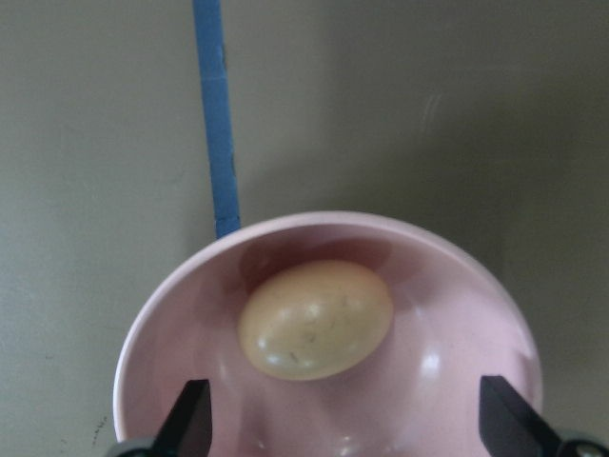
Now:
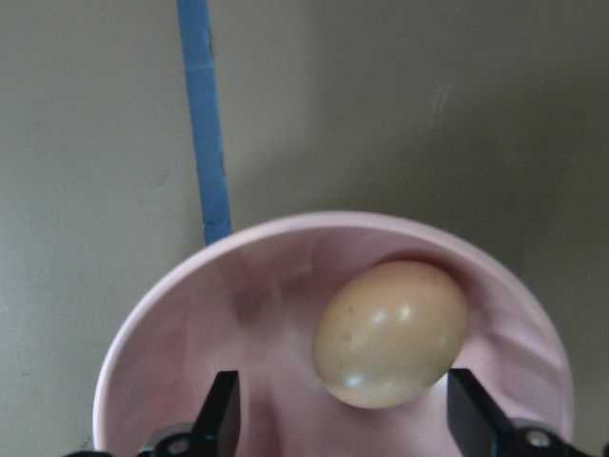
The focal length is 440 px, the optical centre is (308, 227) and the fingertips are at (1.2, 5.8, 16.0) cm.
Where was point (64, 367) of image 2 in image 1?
[84, 351]
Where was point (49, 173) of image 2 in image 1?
[76, 173]
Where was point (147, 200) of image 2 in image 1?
[165, 197]
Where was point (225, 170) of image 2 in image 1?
[235, 171]
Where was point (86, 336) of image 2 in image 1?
[106, 322]
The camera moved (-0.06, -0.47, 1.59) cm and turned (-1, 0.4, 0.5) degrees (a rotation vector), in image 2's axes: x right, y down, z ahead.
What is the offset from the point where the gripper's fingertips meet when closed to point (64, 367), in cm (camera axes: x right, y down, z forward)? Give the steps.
In image 1: (84, 351)
Lens distortion: small
Corrected for the turn = (84, 351) rotated by (1, -0.4, -0.5) degrees = (82, 345)
Parallax in y = 345 - 367 = -22 px
Pixels from centre = 345 - 227 = 118 px
Depth = (focal length * move down - pixels from centre * move ahead) / parallax = (440 * (-0.47) - 118 * 1.59) / (-22) = (-206.8 - 187.62) / (-22) = -394.42 / (-22) = 17.9 cm
Right of the camera = (x - centre x) * depth / focal length = (64 - 308) * 17.9 / 440 = -9.9 cm
Down from the camera = (y - centre y) * depth / focal length = (367 - 227) * 17.9 / 440 = 5.7 cm
Offset = (right, down, depth) - fingertips = (-9.9, 5.7, 17.9) - (1.2, 5.8, 16.0) = (-11.1, -0.1, 1.9) cm
Between the fingers? no
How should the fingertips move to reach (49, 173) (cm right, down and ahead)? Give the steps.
In image 1: (76, 173)
Lens distortion: small
Corrected for the turn = (76, 173) rotated by (1, -0.4, -0.5) degrees = (71, 167)
Parallax in x = 71 - 49 = 22 px
Pixels from centre = 71 - 308 = -237 px
Depth = (focal length * move right - pixels from centre * move ahead) / parallax = (440 * (-0.06) - (-237) * 1.59) / 22 = (-26.4 - (-376.83)) / 22 = 350.43 / 22 = 15.9 cm
Right of the camera = (x - centre x) * depth / focal length = (49 - 308) * 15.9 / 440 = -9.4 cm
Down from the camera = (y - centre y) * depth / focal length = (173 - 227) * 15.9 / 440 = -2.0 cm
Offset = (right, down, depth) - fingertips = (-9.4, -2.0, 15.9) - (1.2, 5.8, 16.0) = (-10.6, -7.8, -0.1) cm
Between the fingers? no
